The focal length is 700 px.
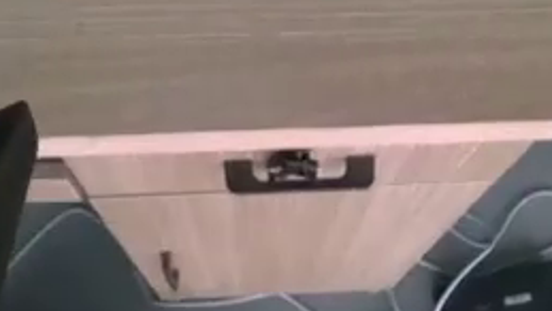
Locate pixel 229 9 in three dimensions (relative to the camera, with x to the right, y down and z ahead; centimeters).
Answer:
(-3.2, -9.8, 46.6)

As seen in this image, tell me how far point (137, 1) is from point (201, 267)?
400 mm

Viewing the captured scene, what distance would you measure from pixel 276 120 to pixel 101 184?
0.461 ft

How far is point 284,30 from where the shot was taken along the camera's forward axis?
18.20 inches

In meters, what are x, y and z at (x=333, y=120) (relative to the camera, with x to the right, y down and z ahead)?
(0.036, -0.022, 0.441)

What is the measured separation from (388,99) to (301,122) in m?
0.06

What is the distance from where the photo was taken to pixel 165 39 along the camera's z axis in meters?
0.45

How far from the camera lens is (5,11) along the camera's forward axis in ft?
1.48

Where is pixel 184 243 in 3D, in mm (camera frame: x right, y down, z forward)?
(-91, 87, 686)

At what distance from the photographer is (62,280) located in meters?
1.06

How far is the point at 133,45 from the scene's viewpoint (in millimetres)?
450

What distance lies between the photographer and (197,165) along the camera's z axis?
461 millimetres

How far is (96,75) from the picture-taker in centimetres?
44.0

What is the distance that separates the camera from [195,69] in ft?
1.47

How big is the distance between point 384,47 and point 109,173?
203mm

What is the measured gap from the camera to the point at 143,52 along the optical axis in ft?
1.47

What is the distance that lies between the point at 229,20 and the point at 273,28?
0.100ft
